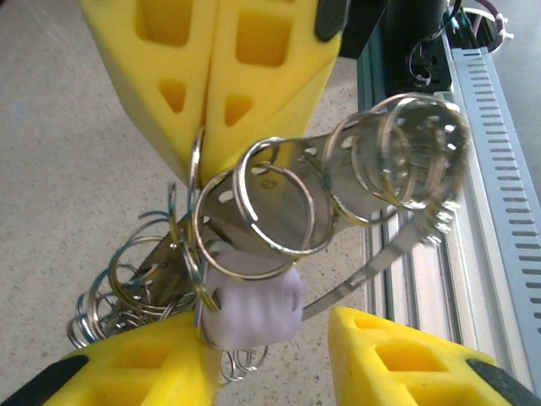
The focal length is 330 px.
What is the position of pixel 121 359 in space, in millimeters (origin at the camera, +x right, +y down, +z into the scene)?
(-30, 32, 66)

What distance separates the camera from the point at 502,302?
0.25 m

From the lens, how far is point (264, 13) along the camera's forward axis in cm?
6.2

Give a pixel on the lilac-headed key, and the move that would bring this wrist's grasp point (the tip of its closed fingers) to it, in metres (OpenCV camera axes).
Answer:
[254, 306], offset (-0.005, -0.013, -0.024)

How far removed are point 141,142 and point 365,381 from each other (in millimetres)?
403

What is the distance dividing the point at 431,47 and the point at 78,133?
0.46m

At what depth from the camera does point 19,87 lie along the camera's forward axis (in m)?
0.52

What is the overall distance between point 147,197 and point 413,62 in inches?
13.37

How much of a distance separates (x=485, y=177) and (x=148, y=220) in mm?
336

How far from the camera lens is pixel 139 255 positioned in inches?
12.90

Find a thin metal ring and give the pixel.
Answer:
[194,169]

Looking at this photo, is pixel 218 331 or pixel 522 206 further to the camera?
pixel 522 206

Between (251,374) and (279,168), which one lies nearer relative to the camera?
(279,168)

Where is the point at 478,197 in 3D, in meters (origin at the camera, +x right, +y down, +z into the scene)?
(0.189, -0.005, 0.297)

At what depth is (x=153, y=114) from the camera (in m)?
0.06

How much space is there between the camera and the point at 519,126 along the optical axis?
1.069ft

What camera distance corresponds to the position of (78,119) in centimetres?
44.9

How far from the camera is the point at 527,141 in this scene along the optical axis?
316 millimetres

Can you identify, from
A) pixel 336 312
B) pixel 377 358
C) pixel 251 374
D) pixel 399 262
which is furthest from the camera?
pixel 399 262
